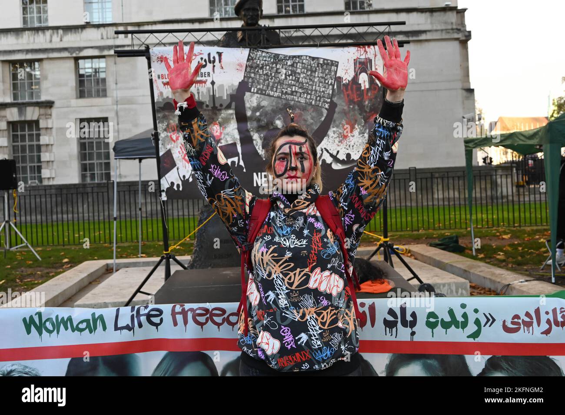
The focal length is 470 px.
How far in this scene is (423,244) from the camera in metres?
12.3

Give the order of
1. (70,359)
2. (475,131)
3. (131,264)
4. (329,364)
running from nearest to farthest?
1. (329,364)
2. (70,359)
3. (131,264)
4. (475,131)

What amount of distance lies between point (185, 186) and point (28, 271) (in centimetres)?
561

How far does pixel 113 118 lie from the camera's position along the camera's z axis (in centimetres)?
2531

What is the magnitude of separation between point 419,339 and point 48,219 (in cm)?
2337

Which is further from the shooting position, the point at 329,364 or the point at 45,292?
the point at 45,292

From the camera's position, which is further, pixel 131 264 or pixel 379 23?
pixel 131 264

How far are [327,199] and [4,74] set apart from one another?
2884cm

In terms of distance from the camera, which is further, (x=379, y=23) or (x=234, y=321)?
(x=379, y=23)

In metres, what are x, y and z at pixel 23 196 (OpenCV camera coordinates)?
(-12.48, -0.53, 22.73)

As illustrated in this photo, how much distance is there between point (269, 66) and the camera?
244 inches

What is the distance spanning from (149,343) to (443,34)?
25.7m

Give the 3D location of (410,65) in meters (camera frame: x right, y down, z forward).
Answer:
(6.68, -7.39, 24.67)

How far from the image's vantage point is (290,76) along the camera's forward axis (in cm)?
625

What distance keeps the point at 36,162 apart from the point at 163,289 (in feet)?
81.7

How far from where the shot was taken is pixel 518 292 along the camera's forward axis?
644cm

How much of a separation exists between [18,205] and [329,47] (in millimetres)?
20098

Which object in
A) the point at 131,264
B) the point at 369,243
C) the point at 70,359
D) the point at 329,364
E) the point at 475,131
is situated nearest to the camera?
the point at 329,364

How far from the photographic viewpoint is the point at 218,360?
3.61 m

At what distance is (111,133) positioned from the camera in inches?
1008

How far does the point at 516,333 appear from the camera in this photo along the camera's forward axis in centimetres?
354

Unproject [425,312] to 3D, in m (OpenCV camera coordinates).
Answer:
(1.08, 0.79, 3.58)

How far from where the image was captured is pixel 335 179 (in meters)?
6.50
